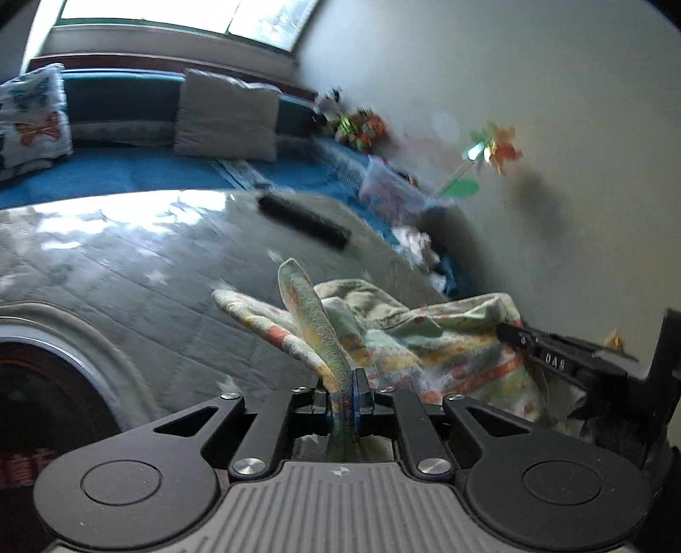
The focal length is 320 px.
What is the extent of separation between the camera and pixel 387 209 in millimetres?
1495

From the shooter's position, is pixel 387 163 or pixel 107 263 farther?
pixel 387 163

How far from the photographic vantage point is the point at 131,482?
4.6cm

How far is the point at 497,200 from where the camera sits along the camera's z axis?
1344 mm

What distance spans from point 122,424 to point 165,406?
3.7cm

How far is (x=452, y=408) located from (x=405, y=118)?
1.898 metres

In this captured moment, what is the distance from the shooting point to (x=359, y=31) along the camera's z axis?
165.2 cm

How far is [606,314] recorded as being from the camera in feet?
3.447

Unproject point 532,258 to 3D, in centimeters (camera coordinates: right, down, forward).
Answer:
(88.0, -18.8, 127.8)

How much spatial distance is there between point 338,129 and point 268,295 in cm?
179.0

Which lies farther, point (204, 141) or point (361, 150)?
point (361, 150)

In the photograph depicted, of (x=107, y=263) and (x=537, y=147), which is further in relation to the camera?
(x=537, y=147)

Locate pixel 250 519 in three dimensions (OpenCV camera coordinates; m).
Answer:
(-0.017, 0.040, 0.046)

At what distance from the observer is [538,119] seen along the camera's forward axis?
109.2 centimetres

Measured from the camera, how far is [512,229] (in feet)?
4.336

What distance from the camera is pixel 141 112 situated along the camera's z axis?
1124 millimetres

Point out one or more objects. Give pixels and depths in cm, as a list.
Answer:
- grey quilted worktop (141, 272): 27.2 cm

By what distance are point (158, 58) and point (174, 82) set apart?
0.437 metres
